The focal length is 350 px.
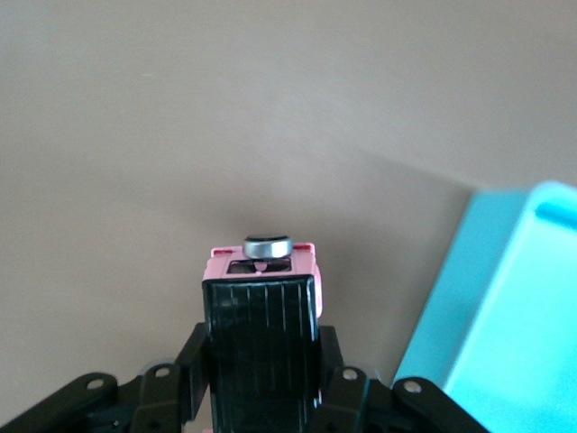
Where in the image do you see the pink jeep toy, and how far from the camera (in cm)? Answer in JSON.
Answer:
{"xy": [261, 271], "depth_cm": 13.9}

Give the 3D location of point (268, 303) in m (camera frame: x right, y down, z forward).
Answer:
(-0.009, 0.033, 0.133)

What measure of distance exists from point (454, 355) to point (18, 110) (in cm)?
45.1

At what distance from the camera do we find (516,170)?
328 mm

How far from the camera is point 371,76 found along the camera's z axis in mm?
321

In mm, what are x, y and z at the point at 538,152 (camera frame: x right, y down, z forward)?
(233, -62, 325)

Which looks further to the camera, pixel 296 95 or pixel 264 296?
pixel 296 95

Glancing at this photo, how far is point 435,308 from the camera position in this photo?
0.32 m

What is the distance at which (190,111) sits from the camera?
333mm

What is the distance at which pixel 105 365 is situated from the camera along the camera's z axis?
375 mm

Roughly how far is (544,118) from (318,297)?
0.31m

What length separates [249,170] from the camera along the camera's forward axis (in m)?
0.34

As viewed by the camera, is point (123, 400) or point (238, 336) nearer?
point (123, 400)

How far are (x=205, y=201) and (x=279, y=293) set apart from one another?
9.12 inches

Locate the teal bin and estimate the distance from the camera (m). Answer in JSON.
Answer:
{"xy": [505, 315], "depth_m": 0.347}

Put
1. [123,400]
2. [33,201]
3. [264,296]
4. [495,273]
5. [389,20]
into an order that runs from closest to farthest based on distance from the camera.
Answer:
[123,400], [264,296], [495,273], [389,20], [33,201]

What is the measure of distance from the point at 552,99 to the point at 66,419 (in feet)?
1.34

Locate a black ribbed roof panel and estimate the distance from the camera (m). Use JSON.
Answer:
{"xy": [261, 342], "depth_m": 0.135}

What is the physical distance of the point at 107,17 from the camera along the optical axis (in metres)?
0.32

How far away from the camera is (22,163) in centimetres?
34.7
